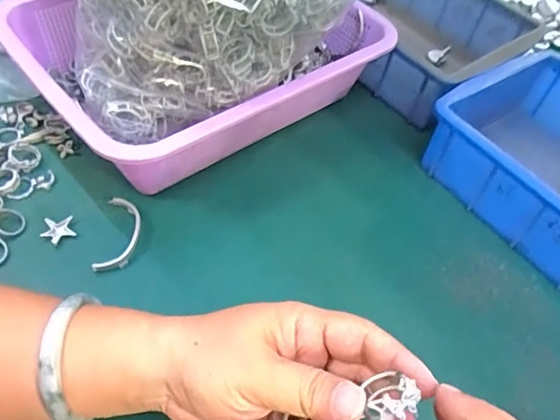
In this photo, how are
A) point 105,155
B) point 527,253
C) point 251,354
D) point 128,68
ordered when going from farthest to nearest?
point 527,253
point 128,68
point 105,155
point 251,354

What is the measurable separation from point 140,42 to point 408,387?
26.0 centimetres

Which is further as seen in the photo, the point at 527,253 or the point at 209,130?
the point at 527,253

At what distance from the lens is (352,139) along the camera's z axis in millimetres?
470

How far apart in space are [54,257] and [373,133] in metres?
0.30

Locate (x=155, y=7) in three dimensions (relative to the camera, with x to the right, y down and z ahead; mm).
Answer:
(-76, -124, 303)

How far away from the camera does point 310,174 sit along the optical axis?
434mm

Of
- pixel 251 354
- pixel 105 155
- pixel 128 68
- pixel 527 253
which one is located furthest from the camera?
pixel 527 253

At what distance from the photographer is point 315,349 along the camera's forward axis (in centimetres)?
24.4

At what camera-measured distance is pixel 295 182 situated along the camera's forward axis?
0.42 meters

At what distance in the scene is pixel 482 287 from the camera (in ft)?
1.27

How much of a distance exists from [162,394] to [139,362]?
2.0 centimetres

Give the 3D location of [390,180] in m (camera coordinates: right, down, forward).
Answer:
(0.099, -0.027, 0.447)

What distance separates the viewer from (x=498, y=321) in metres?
0.37

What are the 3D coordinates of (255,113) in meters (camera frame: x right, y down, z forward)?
(-0.019, -0.073, 0.376)

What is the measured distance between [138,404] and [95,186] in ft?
0.67

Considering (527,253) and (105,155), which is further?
(527,253)

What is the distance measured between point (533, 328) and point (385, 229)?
13.1 cm

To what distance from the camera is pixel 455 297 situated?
378 millimetres

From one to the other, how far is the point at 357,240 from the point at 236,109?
141mm

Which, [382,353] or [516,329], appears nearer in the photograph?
[382,353]

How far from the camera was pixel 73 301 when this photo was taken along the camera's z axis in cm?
26.6

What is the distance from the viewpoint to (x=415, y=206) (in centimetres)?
43.2
